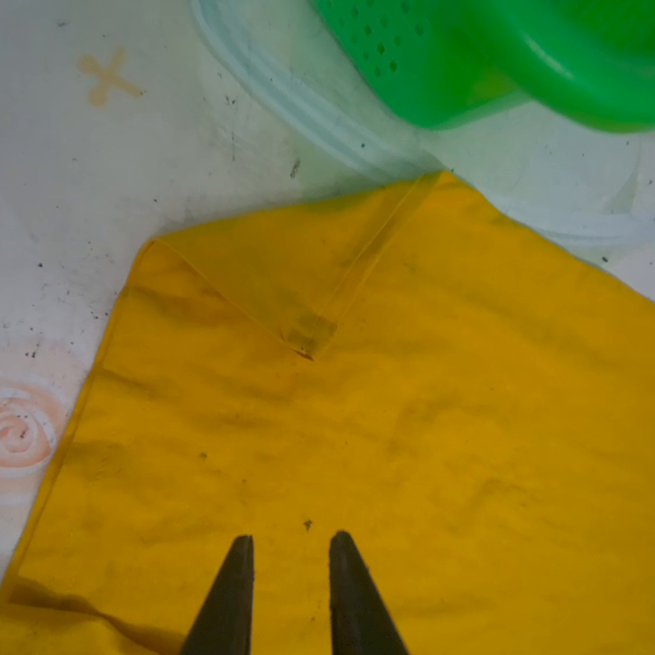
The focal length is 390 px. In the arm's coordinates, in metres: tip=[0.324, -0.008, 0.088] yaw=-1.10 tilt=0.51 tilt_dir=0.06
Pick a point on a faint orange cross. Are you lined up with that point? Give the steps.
Faint orange cross: pixel (111, 79)
Going straight down, the gripper lands at: (252, 461)
Error right in the image ≈ -0.055 m
Error up in the image ≈ 0.144 m
Image right, in the arm's axes = (cos(yaw), sin(yaw)) = (cos(-1.10), sin(-1.10)) = (0.454, -0.891)
Image up, in the arm's axes = (-sin(yaw), cos(yaw)) = (0.891, 0.454)
Move = error right * image right + error up * image up = -0.055 * (0.454, -0.891) + 0.144 * (0.891, 0.454) = (0.103, 0.114) m
New position = tip + move = (0.324, -0.008) + (0.103, 0.114) = (0.427, 0.106) m
Length of the move = sqrt(0.103^2 + 0.114^2) = 0.154 m
Lined up (within 0.02 m)? 0.154 >= 0.02, so no
